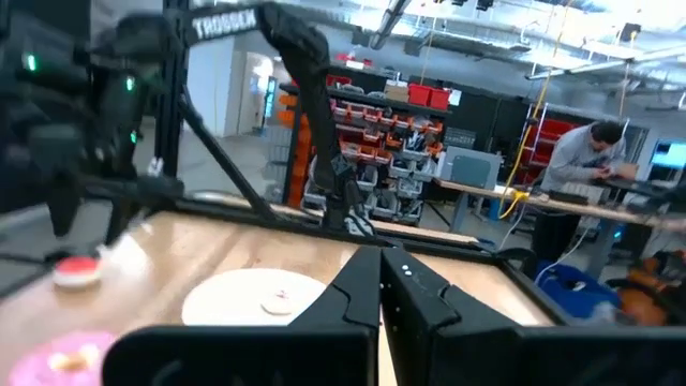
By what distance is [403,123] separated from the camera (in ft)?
7.243

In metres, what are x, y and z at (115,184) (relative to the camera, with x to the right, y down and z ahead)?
(-0.259, -0.011, 0.389)

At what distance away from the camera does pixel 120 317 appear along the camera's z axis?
0.380 metres

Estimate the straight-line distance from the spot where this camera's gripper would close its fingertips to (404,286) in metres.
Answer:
0.036

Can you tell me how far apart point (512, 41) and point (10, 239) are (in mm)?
5300

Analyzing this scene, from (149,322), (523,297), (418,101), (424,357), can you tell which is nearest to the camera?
(424,357)

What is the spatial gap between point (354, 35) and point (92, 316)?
488.4cm

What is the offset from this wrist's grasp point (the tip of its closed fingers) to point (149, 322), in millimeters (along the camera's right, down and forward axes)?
(-228, 122, 274)

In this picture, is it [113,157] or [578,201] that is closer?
[113,157]

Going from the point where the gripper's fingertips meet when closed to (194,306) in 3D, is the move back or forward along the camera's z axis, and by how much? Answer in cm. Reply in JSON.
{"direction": "forward", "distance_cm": 29.1}

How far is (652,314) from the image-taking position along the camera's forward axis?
7.046ft

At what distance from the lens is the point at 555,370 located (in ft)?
0.115

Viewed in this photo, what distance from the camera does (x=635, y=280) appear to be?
2.258 m

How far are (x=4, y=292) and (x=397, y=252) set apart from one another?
504 mm

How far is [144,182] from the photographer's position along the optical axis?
1.285ft

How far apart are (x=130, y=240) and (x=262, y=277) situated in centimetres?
24.4

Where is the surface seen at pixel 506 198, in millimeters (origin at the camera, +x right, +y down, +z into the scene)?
(1032, 25, 2230)

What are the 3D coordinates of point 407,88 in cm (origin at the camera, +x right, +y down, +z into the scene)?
(39.5, -67.8, 221.3)

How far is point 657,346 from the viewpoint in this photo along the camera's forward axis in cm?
3.4

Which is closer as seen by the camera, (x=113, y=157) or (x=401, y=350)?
(x=401, y=350)

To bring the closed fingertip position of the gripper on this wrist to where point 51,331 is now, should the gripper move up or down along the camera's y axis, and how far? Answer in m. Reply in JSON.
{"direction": "down", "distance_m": 0.118}

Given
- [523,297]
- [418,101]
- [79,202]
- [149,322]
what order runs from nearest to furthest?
[149,322] < [79,202] < [523,297] < [418,101]

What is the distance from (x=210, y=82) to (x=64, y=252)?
475.3 cm

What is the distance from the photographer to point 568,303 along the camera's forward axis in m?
2.289

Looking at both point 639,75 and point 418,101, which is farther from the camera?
point 639,75

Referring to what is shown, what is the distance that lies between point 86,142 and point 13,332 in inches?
7.82

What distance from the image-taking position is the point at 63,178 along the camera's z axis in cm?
38.7
